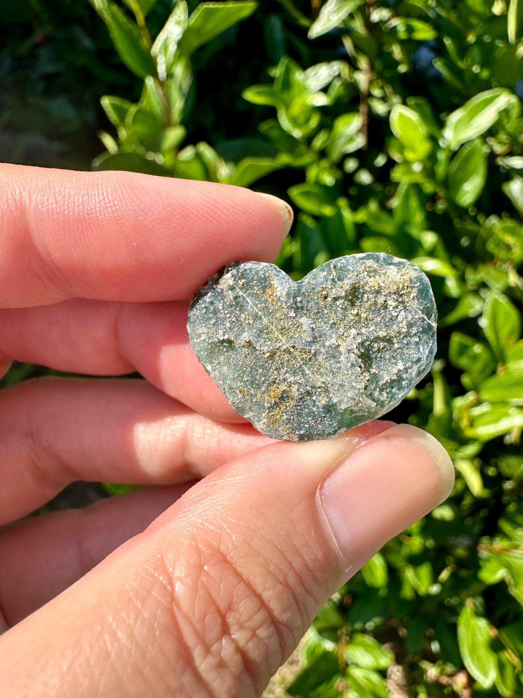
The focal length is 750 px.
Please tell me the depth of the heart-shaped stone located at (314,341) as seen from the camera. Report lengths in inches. Somewhere near 3.5 in.
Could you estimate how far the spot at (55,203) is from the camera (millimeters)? Close to 98 mm.
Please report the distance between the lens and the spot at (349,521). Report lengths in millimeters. 90 mm from the camera.
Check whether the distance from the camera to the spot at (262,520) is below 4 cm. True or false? false
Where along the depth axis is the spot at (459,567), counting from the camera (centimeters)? Around 11.7 cm.
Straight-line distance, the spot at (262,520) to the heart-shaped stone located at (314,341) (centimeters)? I get 2.2 cm.
